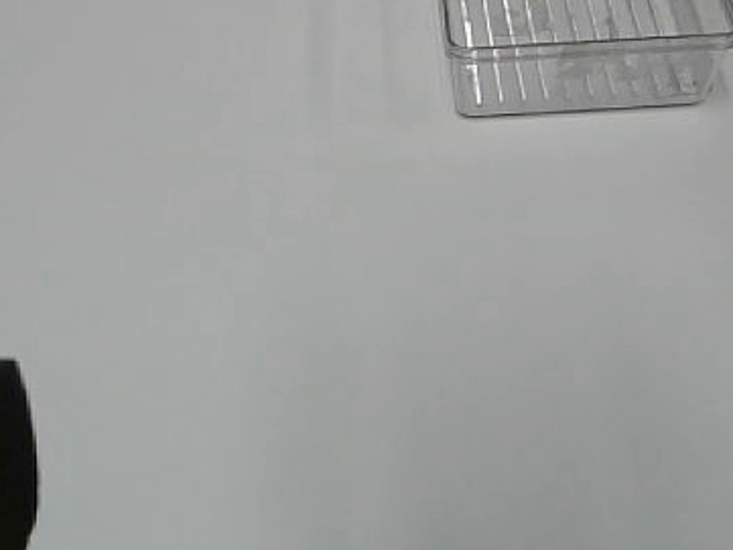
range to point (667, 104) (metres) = 0.47
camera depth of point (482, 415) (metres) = 0.39
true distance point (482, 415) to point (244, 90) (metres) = 0.20
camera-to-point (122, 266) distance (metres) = 0.43
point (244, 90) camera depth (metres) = 0.49
